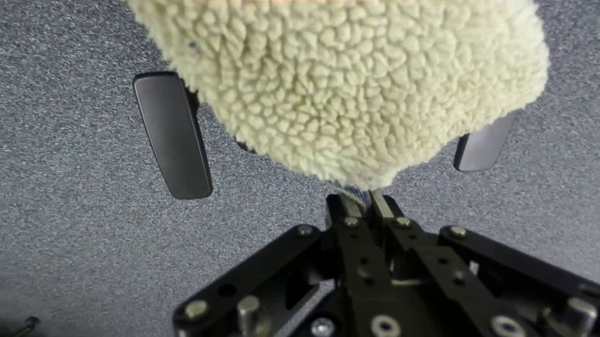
Query: Is the distance from the camera to the spot at pixel [491, 170] greater than the distance to the spot at pixel [98, 306]?
Result: No.
Query: Give me the depth of the spot at pixel [566, 177]. Give it in m. No need to be exact.
Result: 1.6m.
Query: Which is nearest the camera out of the spot at pixel [122, 296] and the spot at pixel [582, 308]?
Result: The spot at pixel [582, 308].
Query: What depth would a depth sensor at the camera report for the spot at pixel [508, 216] (m)? No need to be exact.
Result: 1.8m.
